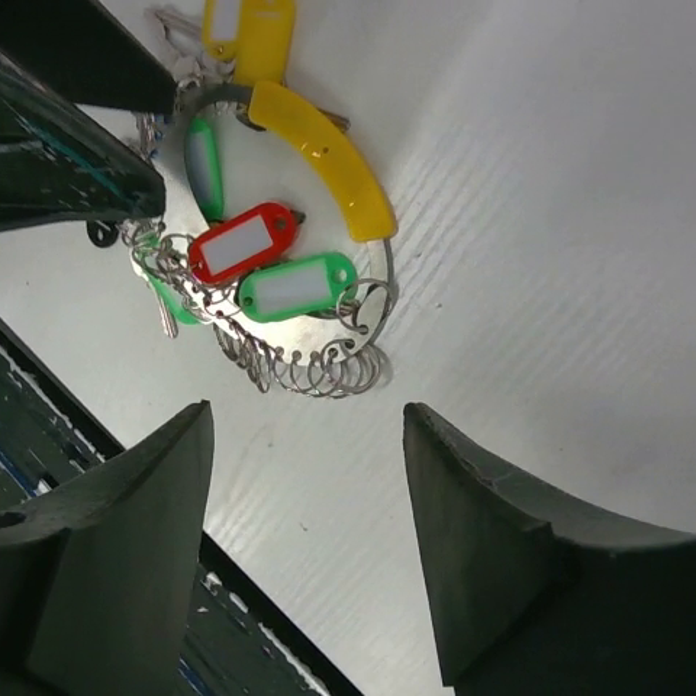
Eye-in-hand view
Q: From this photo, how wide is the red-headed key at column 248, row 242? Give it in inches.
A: 0.9 in
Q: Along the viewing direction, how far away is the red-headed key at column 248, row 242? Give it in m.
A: 0.234 m
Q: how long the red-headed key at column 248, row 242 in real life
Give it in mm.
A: 52 mm
